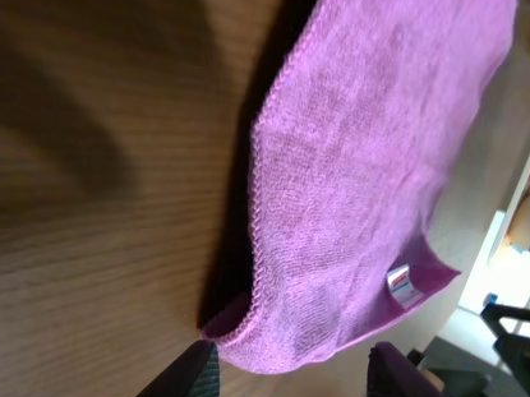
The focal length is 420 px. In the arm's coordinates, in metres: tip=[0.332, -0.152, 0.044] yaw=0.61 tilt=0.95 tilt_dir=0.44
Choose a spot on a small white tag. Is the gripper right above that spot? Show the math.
Small white tag: at (406, 294)
Where the gripper would land: (129, 262)
Gap right in the image ≈ 0.220 m
Gap up in the image ≈ -0.176 m
Image right, in the arm's axes = (cos(yaw), sin(yaw)) = (cos(0.61), sin(0.61)) = (0.820, 0.573)
Image up, in the arm's axes = (-sin(yaw), cos(yaw)) = (-0.573, 0.820)
Move = gap right × image right + gap up × image up = 0.220 × (0.820, 0.573) + (-0.176) × (-0.573, 0.820) = (0.281, -0.018) m
Target = tip + move = (0.332, -0.152) + (0.281, -0.018) = (0.613, -0.170) m
Length of the move = √(0.281² + (-0.018)²) = 0.282 m
Lined up (within 0.02 m)? 0.282 ≥ 0.02, so no
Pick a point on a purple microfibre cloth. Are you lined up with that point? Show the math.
Purple microfibre cloth: at (369, 110)
Where the gripper would land: (129, 262)
Gap right in the image ≈ 0.132 m
Gap up in the image ≈ 0.010 m
Image right, in the arm's axes = (cos(yaw), sin(yaw)) = (cos(0.61), sin(0.61)) = (0.820, 0.573)
Image up, in the arm's axes = (-sin(yaw), cos(yaw)) = (-0.573, 0.820)
Move = gap right × image right + gap up × image up = 0.132 × (0.820, 0.573) + 0.010 × (-0.573, 0.820) = (0.103, 0.084) m
Target = tip + move = (0.332, -0.152) + (0.103, 0.084) = (0.435, -0.068) m
Length of the move = √(0.103² + 0.084²) = 0.133 m
Lined up (within 0.02 m)? 0.133 ≥ 0.02, so no
